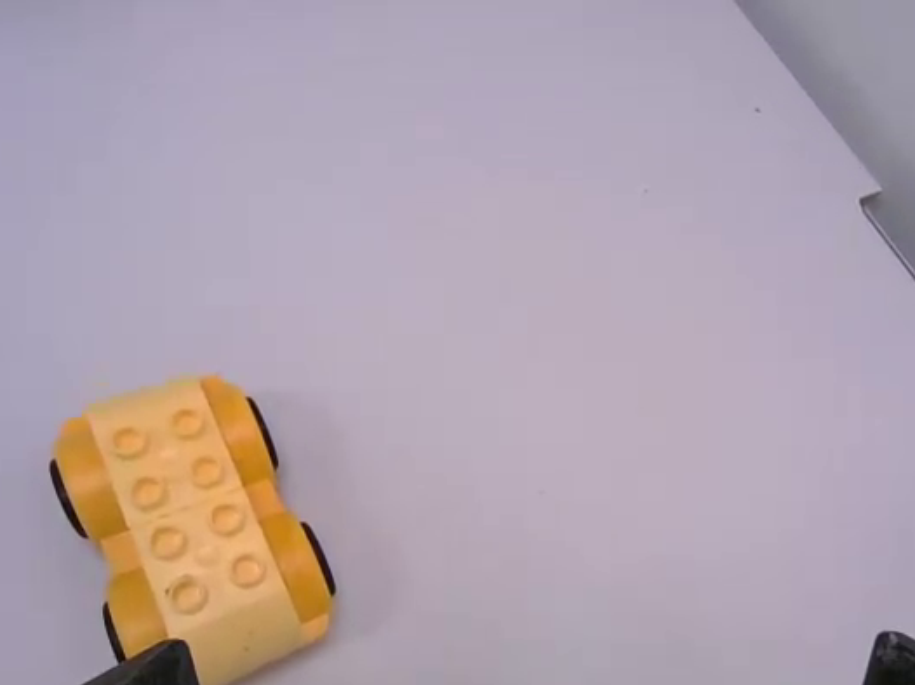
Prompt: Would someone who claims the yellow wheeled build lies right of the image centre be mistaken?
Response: yes

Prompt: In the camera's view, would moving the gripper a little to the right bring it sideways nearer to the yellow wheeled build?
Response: no

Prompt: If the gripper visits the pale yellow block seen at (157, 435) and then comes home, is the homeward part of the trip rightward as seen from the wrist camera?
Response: yes

